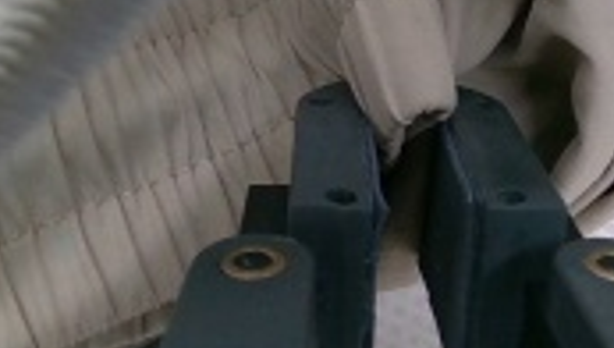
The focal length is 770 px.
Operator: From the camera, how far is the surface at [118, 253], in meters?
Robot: 0.135 meters
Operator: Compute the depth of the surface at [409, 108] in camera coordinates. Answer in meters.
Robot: 0.095 meters
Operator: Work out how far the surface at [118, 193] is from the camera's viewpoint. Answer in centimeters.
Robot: 13.7 centimeters
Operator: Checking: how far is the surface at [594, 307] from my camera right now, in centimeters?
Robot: 6.7 centimeters
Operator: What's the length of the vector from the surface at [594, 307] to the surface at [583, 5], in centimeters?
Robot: 4.8 centimeters
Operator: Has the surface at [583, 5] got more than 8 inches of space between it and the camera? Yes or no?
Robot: no
